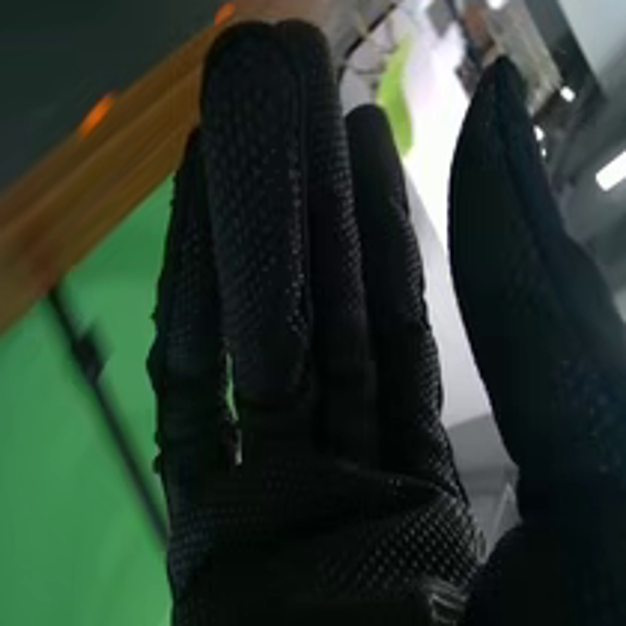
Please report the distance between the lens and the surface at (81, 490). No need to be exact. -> 105 cm.
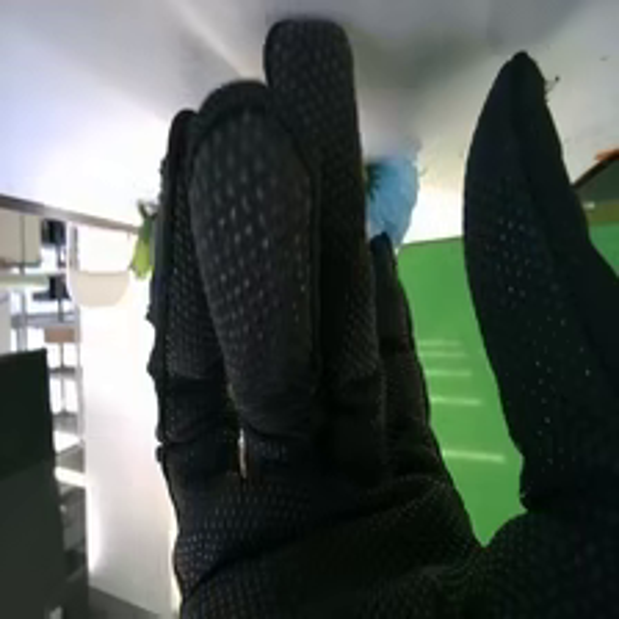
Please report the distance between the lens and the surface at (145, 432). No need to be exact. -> 301 cm.
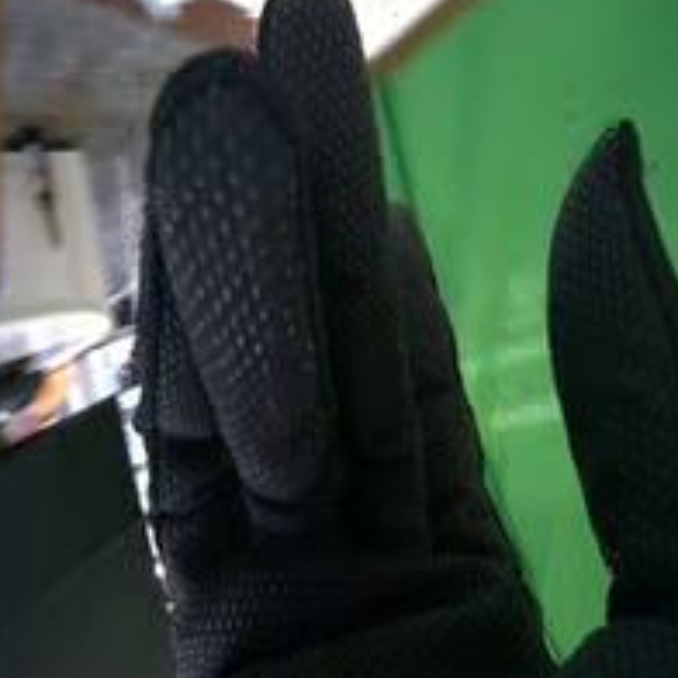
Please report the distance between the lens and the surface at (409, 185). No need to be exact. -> 130 cm.
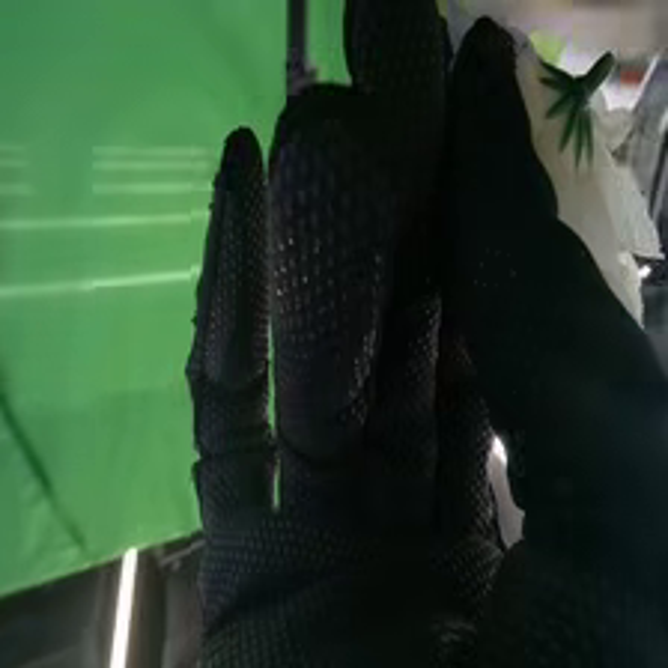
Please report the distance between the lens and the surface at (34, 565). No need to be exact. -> 119 cm.
